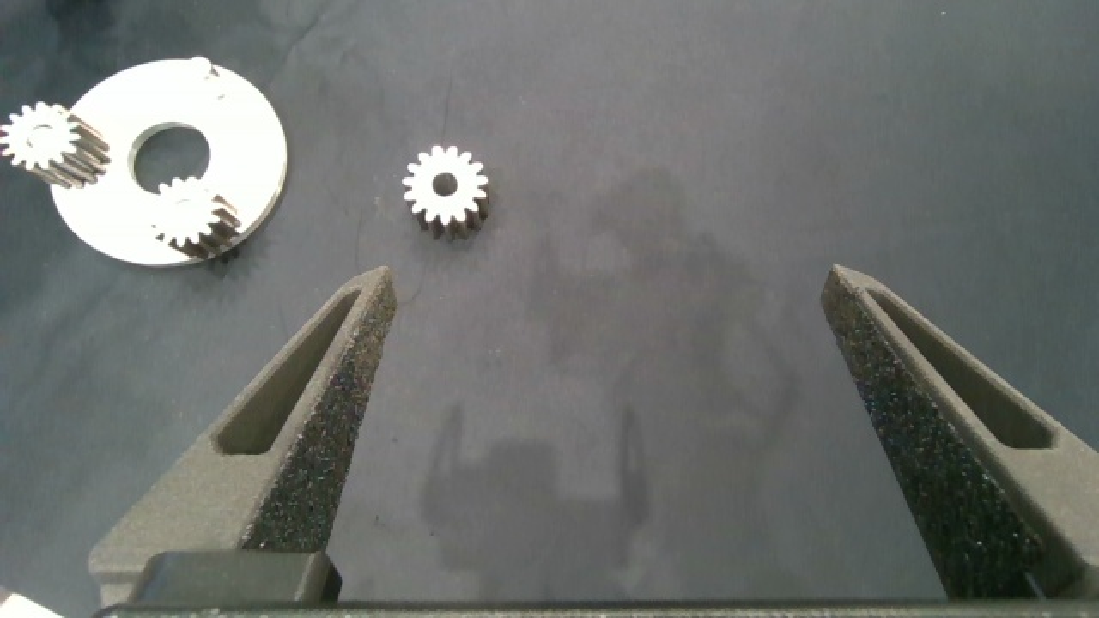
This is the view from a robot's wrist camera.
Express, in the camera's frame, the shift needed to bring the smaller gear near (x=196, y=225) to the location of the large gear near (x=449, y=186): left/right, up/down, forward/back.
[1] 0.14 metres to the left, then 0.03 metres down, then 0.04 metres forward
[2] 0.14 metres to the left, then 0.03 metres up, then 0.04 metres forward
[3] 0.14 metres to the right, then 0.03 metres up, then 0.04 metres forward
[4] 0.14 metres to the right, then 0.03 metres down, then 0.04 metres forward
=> 3
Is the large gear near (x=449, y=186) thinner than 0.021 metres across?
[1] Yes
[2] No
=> 2
